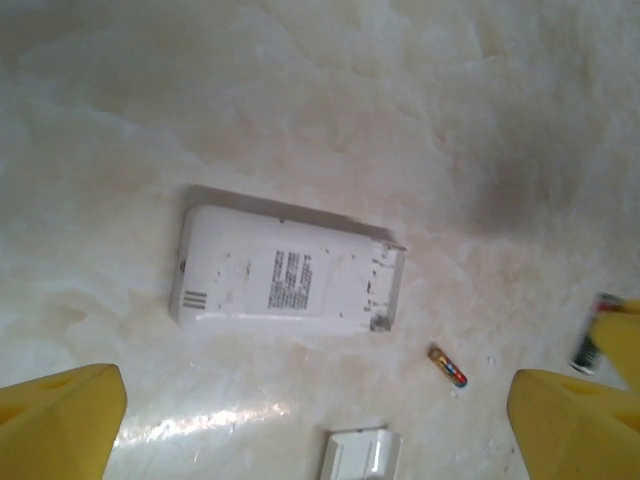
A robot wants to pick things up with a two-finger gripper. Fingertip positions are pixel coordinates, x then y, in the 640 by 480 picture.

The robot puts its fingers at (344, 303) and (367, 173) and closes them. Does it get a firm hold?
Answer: No

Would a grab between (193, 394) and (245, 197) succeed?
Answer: No

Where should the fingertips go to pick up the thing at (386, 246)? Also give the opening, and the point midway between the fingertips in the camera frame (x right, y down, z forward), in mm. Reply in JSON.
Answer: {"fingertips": [[297, 350], [320, 205]], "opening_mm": 75, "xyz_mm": [-2, 18, 200]}

